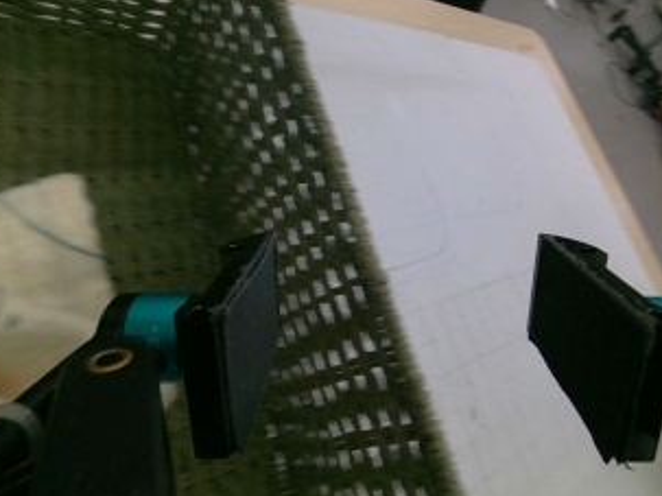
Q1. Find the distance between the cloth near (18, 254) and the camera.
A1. 20.6 centimetres.

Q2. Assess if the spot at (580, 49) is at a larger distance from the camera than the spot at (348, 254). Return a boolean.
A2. True

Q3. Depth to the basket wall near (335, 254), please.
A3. 17.5 centimetres.

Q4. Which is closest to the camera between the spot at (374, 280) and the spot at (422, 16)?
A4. The spot at (374, 280).

